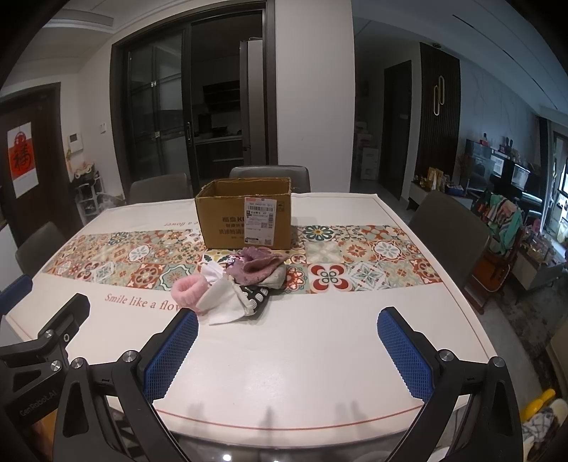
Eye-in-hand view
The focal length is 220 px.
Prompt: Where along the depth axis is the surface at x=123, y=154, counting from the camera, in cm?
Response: 152.4

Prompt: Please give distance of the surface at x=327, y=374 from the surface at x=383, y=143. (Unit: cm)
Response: 378.3

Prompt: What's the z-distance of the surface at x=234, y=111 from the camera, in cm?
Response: 316.2

